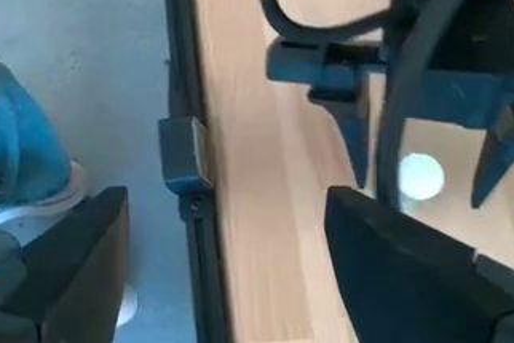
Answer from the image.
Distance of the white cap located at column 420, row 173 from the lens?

The depth is 30.8 cm.

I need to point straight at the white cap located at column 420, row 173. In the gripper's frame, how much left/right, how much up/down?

It's 12.7 cm to the right and 8.1 cm down.

